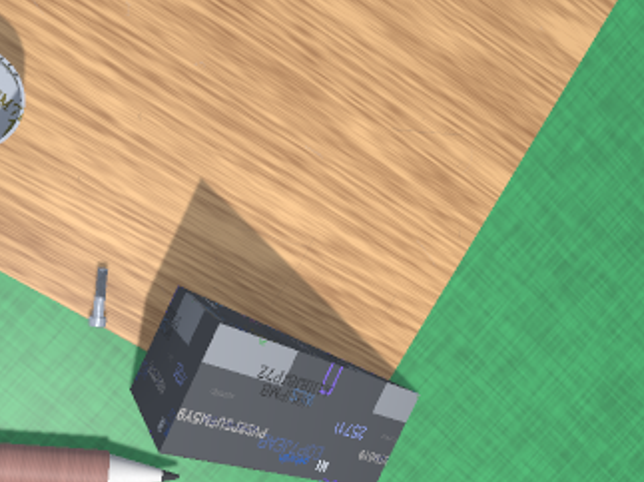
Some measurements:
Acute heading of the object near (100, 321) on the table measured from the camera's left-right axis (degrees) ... 82
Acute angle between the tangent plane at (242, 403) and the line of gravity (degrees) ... 52
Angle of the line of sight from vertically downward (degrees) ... 17
